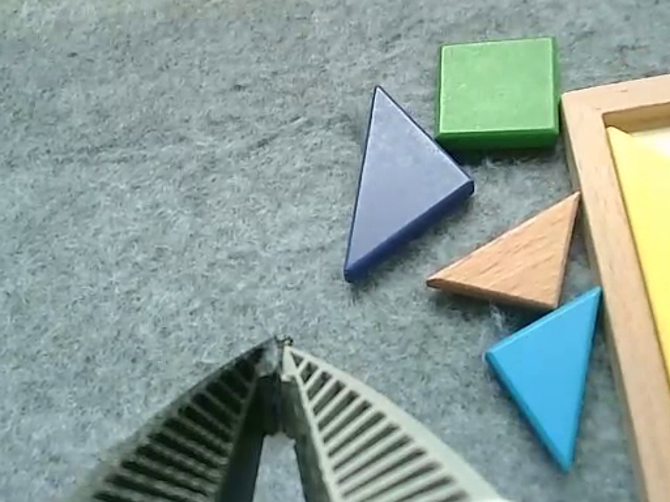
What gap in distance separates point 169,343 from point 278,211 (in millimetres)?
54

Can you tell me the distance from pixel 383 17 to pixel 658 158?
0.335 feet

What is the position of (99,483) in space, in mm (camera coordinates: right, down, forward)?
(-34, 34, 85)

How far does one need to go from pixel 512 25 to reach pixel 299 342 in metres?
0.12

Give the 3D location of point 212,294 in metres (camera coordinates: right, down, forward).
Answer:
(-0.039, 0.014, 0.185)

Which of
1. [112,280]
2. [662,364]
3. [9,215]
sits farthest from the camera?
[9,215]

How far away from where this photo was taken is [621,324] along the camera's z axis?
0.485ft

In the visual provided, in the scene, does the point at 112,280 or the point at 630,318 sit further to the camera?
the point at 112,280

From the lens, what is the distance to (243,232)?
0.19 m

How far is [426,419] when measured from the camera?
0.517ft

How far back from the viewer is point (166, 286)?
190 mm

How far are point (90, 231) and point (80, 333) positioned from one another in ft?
0.12

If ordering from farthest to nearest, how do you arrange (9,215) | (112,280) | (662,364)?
(9,215)
(112,280)
(662,364)

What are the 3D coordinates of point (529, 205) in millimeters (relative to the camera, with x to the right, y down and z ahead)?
(56, -13, 173)

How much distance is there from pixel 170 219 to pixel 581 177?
0.420 feet

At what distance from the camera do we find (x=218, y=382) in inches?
4.48

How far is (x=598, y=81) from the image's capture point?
0.18 metres

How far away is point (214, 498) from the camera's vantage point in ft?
0.27

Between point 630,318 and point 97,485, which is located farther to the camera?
point 630,318

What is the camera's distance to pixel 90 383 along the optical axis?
0.18 m

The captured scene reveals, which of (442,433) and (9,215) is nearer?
(442,433)

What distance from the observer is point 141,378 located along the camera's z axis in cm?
18.0

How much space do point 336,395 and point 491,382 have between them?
0.214 ft
